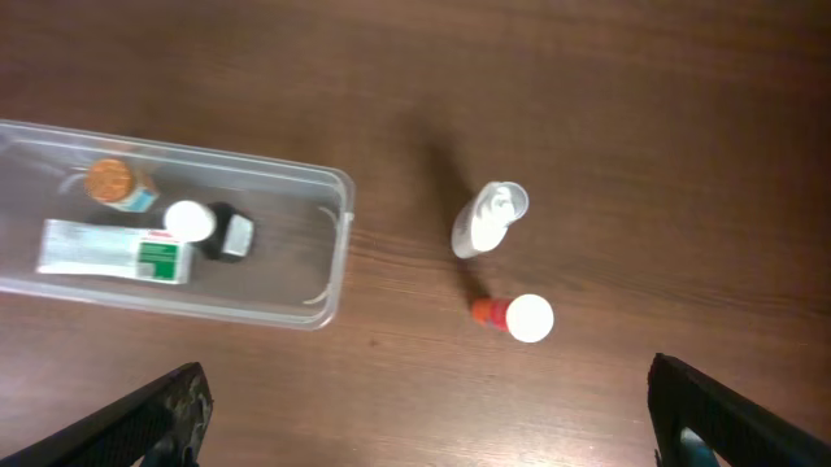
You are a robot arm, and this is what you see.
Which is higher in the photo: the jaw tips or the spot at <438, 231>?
The spot at <438, 231>.
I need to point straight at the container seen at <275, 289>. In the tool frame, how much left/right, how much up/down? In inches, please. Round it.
left by 6; down by 6
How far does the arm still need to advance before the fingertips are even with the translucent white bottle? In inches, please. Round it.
9
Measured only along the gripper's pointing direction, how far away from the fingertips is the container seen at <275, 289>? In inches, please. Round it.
12
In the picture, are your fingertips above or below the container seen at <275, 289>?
Below.
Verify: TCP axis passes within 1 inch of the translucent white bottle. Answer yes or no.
No.
